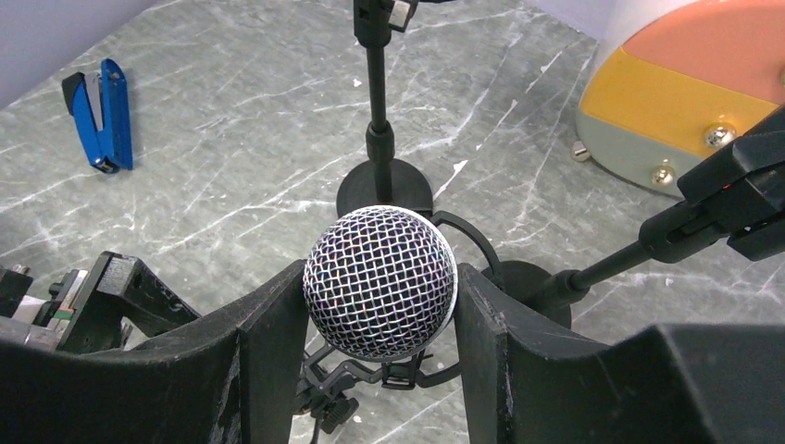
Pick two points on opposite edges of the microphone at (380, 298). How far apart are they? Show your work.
Physical span ≈ 5.1 cm
Edges: (380, 205), (380, 362)
Apparent span = 362 - 205 = 157 px
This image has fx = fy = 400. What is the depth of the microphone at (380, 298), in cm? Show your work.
Distance from the camera = focal length * physical span / apparent span = 400 * 5.1 / 157 = 13.0 cm
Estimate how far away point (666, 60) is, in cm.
32.0
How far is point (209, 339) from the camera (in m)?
0.076
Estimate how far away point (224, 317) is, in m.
0.091
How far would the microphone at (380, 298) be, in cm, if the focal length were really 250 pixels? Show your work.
Distance from the camera = focal length * physical span / apparent span = 250 * 5.1 / 157 = 8.1 cm
